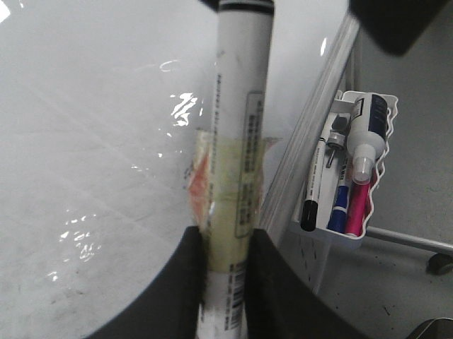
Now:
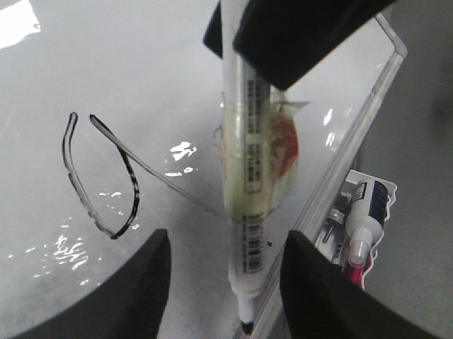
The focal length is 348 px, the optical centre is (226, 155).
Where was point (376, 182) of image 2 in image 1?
[373, 96]
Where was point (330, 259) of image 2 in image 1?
[336, 183]
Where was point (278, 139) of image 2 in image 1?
moved
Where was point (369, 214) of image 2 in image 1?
[369, 129]
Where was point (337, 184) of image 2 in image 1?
[327, 101]
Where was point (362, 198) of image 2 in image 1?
[360, 114]
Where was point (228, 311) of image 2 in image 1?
hidden
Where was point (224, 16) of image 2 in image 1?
moved
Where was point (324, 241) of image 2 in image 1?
[328, 166]
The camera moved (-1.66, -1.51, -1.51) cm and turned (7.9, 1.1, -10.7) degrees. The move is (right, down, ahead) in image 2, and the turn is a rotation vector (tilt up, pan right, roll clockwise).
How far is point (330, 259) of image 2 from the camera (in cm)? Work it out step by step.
In image 1: (336, 183)
Lens distortion: small
With the camera's turn undone = (336, 183) rotated by (-7.9, -1.1, 10.7) degrees = (320, 251)
Disparity in x = 320 - 330 = -10 px
Pixels from centre = 320 - 226 = 94 px
Depth = (focal length · move right - pixels from centre · move ahead) / disparity = (348 · (-1.66) - 94 · (-1.51)) / (-10) = (-577.68 - (-141.94)) / (-10) = -435.74 / (-10) = 43.6 cm
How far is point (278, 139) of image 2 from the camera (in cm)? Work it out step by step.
In image 1: it moved, so can't triangulate
Depth by eye ≈ 10.5 cm
